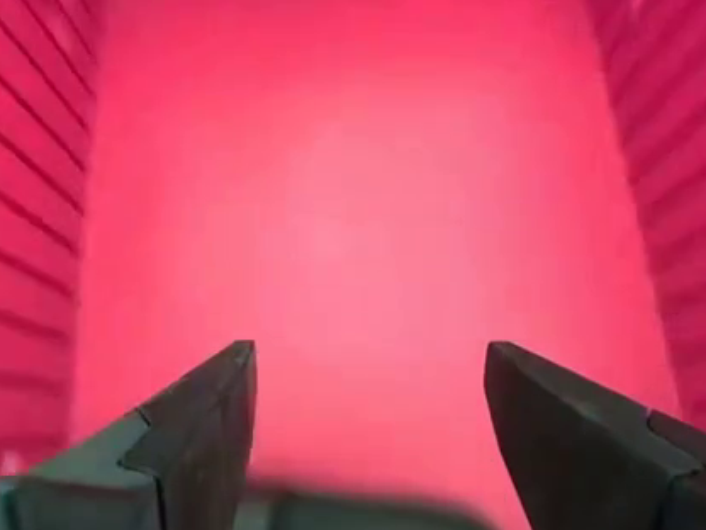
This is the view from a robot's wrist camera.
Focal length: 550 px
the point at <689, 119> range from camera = 0.344 meters
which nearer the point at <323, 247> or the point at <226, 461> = the point at <226, 461>
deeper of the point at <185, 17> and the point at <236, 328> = the point at <185, 17>
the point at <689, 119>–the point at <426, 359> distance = 0.215 meters
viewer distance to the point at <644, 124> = 0.386 meters
